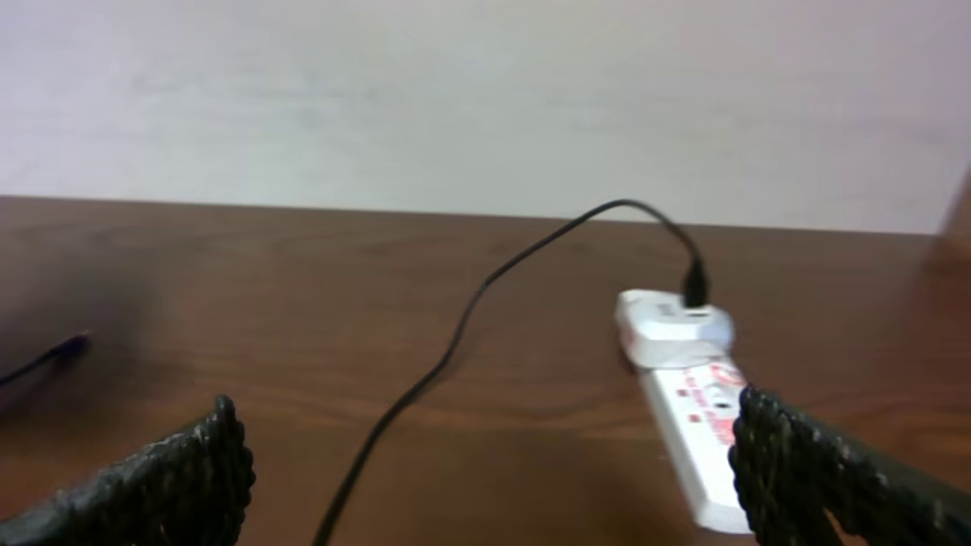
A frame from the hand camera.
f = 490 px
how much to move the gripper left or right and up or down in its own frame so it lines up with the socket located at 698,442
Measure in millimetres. Right by 126 mm, down by 138 mm.
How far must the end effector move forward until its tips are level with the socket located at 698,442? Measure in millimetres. 147 mm.
